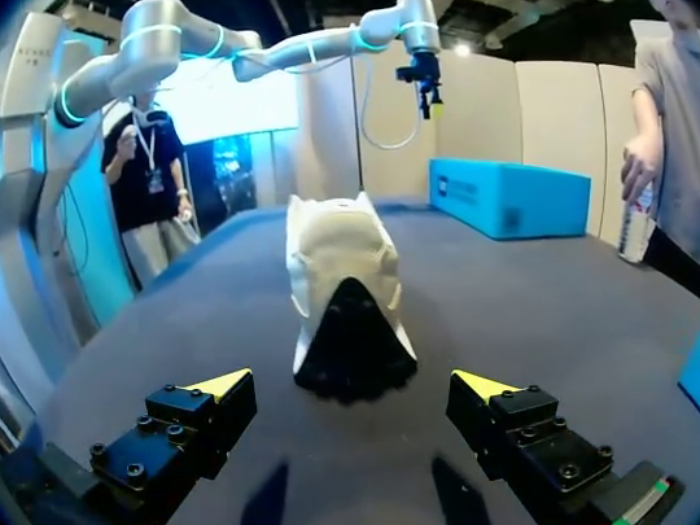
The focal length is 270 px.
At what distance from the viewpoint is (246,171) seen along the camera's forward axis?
84.11 inches

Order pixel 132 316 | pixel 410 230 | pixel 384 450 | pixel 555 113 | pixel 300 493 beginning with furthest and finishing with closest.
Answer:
pixel 555 113
pixel 410 230
pixel 132 316
pixel 384 450
pixel 300 493

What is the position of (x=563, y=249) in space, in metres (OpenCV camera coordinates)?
(0.400, -0.030, 0.398)

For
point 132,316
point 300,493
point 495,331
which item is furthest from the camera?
point 132,316

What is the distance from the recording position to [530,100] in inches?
65.98

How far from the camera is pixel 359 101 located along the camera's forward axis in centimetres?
168.0

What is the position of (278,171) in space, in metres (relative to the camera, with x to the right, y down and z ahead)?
(-0.582, -0.741, 2.078)

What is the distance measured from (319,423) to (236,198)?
2.335 meters

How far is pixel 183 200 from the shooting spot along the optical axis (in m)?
1.257

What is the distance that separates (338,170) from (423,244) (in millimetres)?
1620

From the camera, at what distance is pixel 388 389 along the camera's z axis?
0.178 metres

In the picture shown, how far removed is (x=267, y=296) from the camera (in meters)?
0.327

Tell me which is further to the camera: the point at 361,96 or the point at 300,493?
the point at 361,96

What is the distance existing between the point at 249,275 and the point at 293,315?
0.148 meters

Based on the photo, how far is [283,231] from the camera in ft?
2.020

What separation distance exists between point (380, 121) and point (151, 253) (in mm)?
1679

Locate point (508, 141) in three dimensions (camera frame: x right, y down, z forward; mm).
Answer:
(1376, -1073, 1923)

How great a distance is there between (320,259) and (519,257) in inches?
14.29

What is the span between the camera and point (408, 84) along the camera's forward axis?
173.0 cm

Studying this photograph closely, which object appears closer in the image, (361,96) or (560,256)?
(560,256)

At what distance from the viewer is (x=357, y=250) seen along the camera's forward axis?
0.157 m

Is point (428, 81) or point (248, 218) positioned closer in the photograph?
point (428, 81)

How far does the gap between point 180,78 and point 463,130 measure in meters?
2.178
